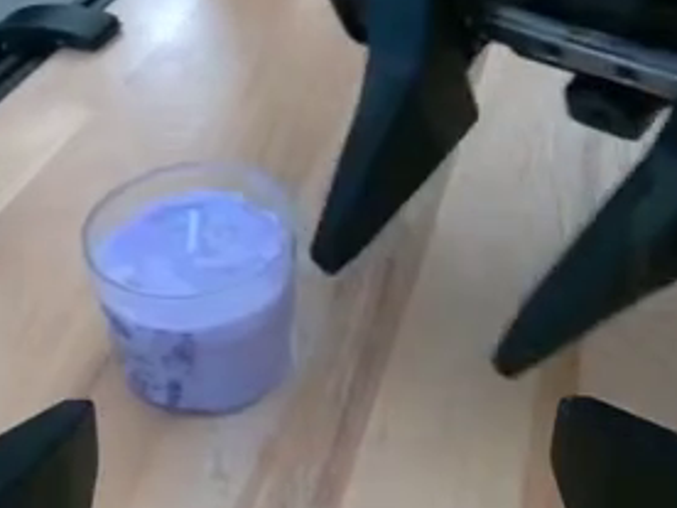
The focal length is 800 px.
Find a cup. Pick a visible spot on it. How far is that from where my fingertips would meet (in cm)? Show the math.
Where the fingertips would meet: at (321, 426), depth ≈ 10.9 cm
Cup: at (185, 310), depth ≈ 17.5 cm
Ahead = object depth - fingertip depth = 17.5 - 10.9 = 6.6 cm
Right of the fingertips ≈ -2.4 cm
Down from the fingertips ≈ -1.4 cm
Straight-line distance = √(ahead² + right² + down²) = √(6.6² + (-2.4)² + (-1.4)²) = 7.2 cm
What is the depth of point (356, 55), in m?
0.34
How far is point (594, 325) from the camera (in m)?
0.17
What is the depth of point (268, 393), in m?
0.20
